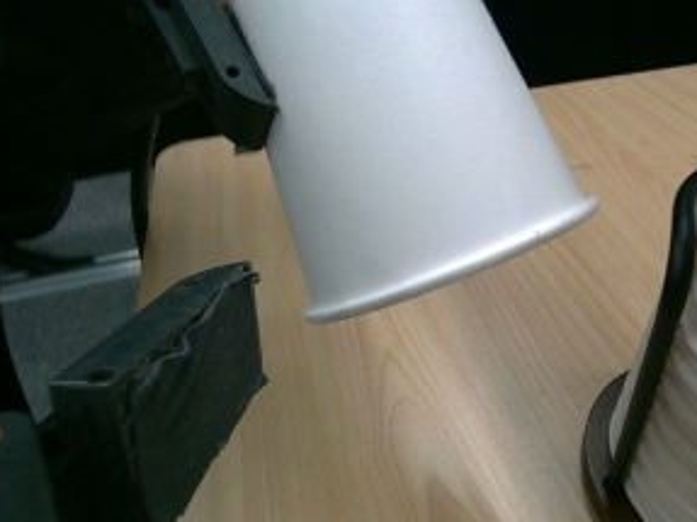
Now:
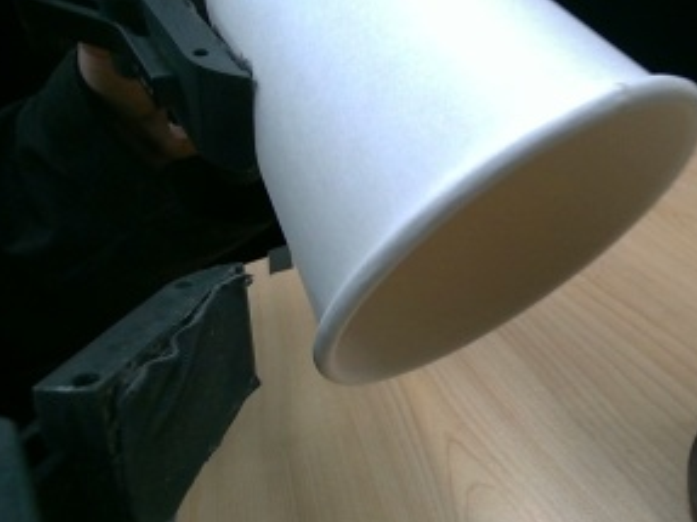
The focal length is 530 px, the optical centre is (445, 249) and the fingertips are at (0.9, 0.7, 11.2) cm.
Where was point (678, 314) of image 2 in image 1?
[618, 273]
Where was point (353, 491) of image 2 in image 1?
[292, 386]
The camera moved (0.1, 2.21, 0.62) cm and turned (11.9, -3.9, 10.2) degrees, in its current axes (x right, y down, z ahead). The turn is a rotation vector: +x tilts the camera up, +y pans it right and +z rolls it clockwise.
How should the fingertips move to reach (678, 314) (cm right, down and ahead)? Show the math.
Same point in image 1: (618, 273)
Lens distortion: small
With the camera's turn undone = (618, 273) rotated by (-11.9, 3.9, -10.2) degrees = (676, 351)
Parallax in y = 351 − 314 = 37 px
Pixels from centre = 351 − 249 = 102 px
Depth = (focal length × move down − pixels from centre × move ahead) ÷ parallax = (530 × 2.21 − 102 × 0.62) ÷ 37 = (1171.3 − 63.24) ÷ 37 = 1108.06 ÷ 37 = 29.9 cm
Right of the camera = (x − centre x) × depth ÷ focal length = (678 − 445) × 29.9 ÷ 530 = 13.1 cm
Down from the camera = (y − centre y) × depth ÷ focal length = (314 − 249) × 29.9 ÷ 530 = 3.7 cm
From the fingertips = (right, down, depth) − fingertips = (13.1, 3.7, 29.9) − (0.9, 0.7, 11.2) = (12.2, 3.0, 18.7) cm
Between the fingers? no
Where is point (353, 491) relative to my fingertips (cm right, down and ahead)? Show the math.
Same point in image 1: (292, 386)
Lens distortion: small
With the camera's turn undone = (292, 386) rotated by (-11.9, 3.9, -10.2) degrees = (358, 532)
Parallax in y = 532 − 491 = 41 px
Pixels from centre = 532 − 249 = 283 px
Depth = (focal length × move down − pixels from centre × move ahead) ÷ parallax = (530 × 2.21 − 283 × 0.62) ÷ 41 = (1171.3 − 175.46) ÷ 41 = 995.84 ÷ 41 = 24.3 cm
Right of the camera = (x − centre x) × depth ÷ focal length = (353 − 445) × 24.3 ÷ 530 = -4.2 cm
Down from the camera = (y − centre y) × depth ÷ focal length = (491 − 249) × 24.3 ÷ 530 = 11.1 cm
From the fingertips = (right, down, depth) − fingertips = (-4.2, 11.1, 24.3) − (0.9, 0.7, 11.2) = (-5.1, 10.4, 13.1) cm
Between the fingers? no
